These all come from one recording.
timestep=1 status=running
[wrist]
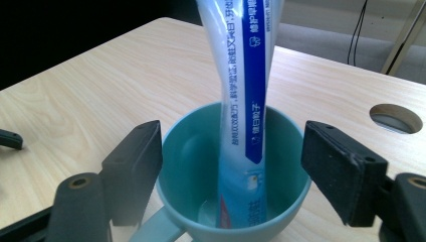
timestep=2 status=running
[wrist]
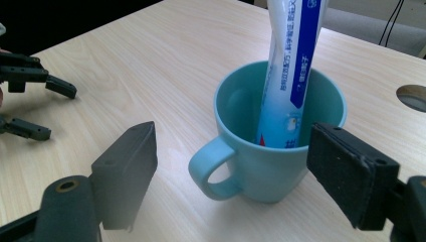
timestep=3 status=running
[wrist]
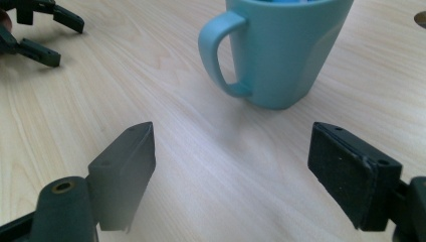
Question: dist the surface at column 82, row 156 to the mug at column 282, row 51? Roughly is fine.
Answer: roughly 19 centimetres

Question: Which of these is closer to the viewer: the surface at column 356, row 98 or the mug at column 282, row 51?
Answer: the mug at column 282, row 51

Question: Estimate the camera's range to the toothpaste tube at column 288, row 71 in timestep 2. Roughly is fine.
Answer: roughly 13 centimetres

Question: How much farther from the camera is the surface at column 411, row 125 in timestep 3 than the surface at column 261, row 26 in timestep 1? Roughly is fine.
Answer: 8 centimetres

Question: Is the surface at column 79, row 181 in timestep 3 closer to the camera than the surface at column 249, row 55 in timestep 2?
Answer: yes

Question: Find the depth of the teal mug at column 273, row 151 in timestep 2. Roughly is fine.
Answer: roughly 12 centimetres

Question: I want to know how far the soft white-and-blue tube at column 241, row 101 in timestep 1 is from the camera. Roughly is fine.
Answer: roughly 11 centimetres

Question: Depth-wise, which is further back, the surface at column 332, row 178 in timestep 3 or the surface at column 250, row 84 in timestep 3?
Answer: the surface at column 250, row 84 in timestep 3

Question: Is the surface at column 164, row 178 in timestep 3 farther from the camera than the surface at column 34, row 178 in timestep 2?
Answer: no

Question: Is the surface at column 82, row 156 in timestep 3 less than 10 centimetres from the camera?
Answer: no

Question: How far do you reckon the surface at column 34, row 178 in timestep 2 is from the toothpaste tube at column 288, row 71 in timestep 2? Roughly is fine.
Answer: roughly 29 centimetres

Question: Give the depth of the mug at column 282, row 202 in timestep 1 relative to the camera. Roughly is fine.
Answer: roughly 16 centimetres

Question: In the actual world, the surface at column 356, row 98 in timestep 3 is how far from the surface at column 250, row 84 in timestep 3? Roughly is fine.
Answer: roughly 10 centimetres

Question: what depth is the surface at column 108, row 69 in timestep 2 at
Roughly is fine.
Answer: roughly 38 centimetres

